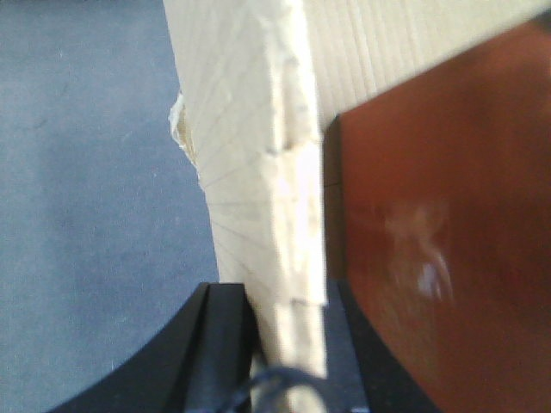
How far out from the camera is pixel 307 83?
7.0 centimetres

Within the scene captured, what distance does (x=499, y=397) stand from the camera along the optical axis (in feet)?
0.453

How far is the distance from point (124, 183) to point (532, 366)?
1.533 ft

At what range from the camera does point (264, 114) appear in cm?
7.8

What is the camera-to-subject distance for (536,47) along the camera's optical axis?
122 millimetres

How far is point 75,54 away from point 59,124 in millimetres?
115

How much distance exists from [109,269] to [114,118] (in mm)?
199

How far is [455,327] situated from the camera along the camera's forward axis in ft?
0.505

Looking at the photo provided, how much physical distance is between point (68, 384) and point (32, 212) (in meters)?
0.194

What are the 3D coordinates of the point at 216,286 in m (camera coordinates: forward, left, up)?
(0.103, 0.012, -0.024)

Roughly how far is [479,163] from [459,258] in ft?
0.111

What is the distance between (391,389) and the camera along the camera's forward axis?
0.221 ft

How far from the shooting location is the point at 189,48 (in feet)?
0.485

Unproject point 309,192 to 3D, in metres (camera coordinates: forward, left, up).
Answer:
(0.073, -0.008, -0.001)

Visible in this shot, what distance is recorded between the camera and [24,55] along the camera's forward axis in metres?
0.562

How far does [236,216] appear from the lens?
0.381ft

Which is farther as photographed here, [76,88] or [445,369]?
[76,88]

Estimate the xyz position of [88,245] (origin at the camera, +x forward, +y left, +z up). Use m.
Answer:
(0.475, 0.196, -0.064)

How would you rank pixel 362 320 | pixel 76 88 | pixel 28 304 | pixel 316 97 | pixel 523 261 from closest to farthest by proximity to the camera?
pixel 362 320
pixel 523 261
pixel 316 97
pixel 28 304
pixel 76 88

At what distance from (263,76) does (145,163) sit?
0.480 metres

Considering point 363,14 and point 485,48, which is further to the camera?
point 363,14

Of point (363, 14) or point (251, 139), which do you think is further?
point (363, 14)

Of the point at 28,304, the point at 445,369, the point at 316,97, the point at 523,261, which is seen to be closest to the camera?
the point at 523,261
